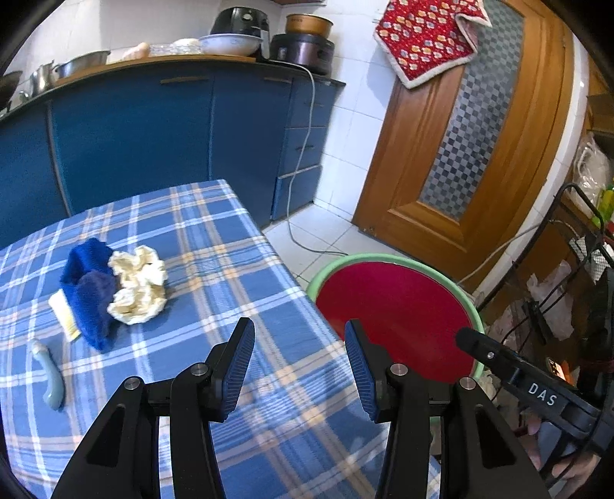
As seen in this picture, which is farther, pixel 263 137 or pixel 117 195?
pixel 263 137

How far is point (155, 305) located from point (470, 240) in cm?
131.2

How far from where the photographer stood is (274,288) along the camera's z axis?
0.228 meters

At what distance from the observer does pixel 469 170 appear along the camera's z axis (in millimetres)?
848

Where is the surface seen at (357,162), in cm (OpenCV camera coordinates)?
(30.8, -55.0, 121.0)

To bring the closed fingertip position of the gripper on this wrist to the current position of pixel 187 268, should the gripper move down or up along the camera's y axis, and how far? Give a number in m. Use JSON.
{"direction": "up", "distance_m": 0.028}

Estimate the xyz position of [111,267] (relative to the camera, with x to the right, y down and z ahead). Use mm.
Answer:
(-167, 5, 158)

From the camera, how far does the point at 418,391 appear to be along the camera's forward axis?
6.3 centimetres

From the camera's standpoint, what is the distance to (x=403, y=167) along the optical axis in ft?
3.323

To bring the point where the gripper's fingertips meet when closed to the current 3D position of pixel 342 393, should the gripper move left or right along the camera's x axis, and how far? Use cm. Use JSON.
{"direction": "right", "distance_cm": 3.2}

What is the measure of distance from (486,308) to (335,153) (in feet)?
3.599

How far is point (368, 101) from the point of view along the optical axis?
38.32 inches

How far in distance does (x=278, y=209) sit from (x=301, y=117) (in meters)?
0.486

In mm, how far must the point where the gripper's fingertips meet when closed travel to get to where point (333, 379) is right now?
74

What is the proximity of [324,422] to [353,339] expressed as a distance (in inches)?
3.49

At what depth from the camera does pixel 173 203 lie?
0.310 metres

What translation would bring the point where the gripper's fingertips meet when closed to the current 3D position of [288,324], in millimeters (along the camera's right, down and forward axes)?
(-11, 20, 70)

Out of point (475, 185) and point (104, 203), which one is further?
point (475, 185)

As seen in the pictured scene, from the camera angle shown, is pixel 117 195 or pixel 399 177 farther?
pixel 399 177

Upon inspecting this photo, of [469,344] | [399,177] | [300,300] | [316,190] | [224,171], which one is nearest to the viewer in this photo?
[469,344]

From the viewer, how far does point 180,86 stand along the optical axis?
0.432 m

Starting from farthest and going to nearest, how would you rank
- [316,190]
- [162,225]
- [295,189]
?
[316,190] > [295,189] > [162,225]

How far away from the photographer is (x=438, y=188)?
98.3cm

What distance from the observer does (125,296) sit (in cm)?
15.1

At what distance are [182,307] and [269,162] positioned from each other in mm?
884

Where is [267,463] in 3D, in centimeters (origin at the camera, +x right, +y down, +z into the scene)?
(-2.3, 13.4, 11.3)
